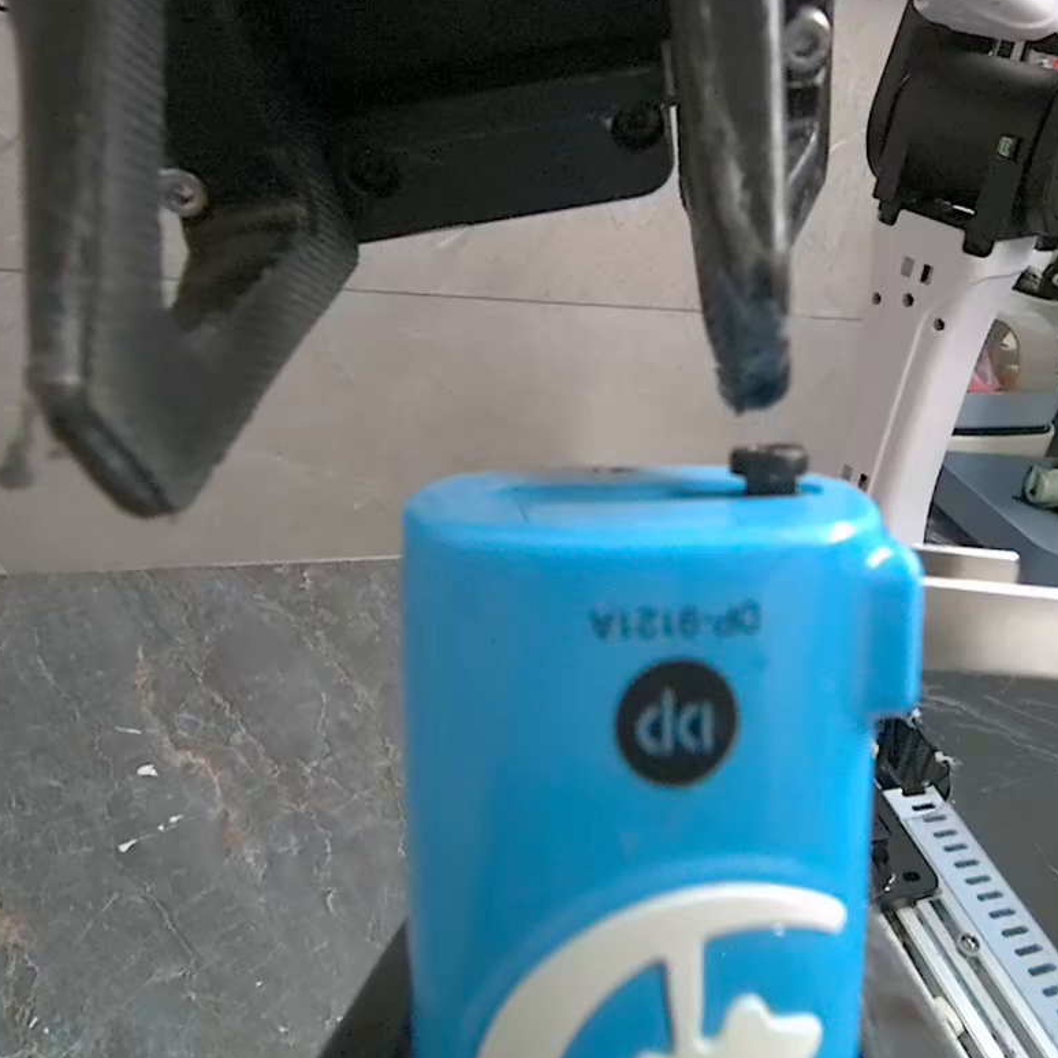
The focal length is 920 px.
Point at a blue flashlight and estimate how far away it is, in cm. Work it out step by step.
Location: (633, 798)
Edges: (409, 885), (867, 885)
Size in pixels = 867 - 409 = 458 px
Real size ≈ 3.3 cm
Distance from the camera = focal length × real size / size in pixels = 920 × 3.3 / 458 = 6.6 cm
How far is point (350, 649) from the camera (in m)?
0.619
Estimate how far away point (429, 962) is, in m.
0.066
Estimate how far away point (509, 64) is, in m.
0.127
